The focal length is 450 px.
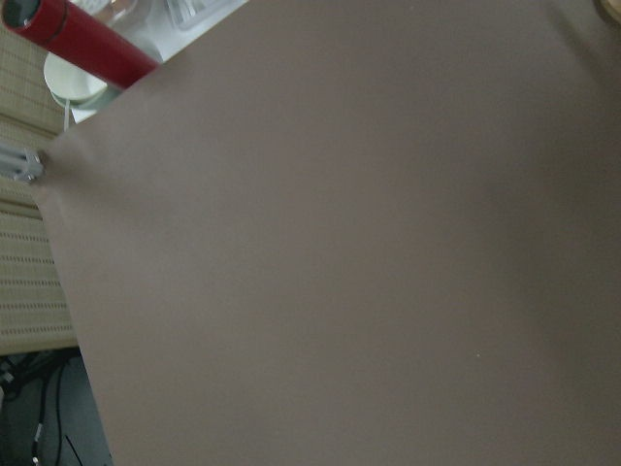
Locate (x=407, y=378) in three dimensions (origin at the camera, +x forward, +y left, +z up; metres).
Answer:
(0.405, -0.086, -0.128)

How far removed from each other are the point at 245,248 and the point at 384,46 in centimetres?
25.0

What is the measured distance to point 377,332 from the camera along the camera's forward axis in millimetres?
418

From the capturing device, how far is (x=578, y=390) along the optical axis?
35.8 cm

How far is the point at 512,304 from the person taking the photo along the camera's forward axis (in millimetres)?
382

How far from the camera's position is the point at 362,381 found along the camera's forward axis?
0.418 metres

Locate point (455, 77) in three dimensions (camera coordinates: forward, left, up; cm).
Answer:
(42.3, -13.5, 14.9)

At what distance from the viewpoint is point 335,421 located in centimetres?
42.2

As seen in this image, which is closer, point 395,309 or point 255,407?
point 395,309

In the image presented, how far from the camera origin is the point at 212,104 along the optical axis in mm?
515

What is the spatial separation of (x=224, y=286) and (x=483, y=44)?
1.142 feet

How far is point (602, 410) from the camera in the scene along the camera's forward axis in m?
0.351

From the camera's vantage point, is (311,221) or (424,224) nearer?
(424,224)

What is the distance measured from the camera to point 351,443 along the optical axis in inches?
16.31

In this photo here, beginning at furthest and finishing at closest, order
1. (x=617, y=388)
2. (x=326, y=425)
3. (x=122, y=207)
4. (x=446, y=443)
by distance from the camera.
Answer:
(x=122, y=207)
(x=326, y=425)
(x=446, y=443)
(x=617, y=388)

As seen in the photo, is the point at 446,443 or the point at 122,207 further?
the point at 122,207

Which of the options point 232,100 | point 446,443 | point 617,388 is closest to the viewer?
point 617,388

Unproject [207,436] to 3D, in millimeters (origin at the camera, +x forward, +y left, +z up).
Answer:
(465, 107, -207)

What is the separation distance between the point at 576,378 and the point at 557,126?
0.687 feet

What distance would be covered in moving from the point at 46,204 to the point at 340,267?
0.408m

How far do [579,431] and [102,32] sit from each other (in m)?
0.640

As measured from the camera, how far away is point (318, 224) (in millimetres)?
452

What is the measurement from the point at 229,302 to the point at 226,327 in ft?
0.086
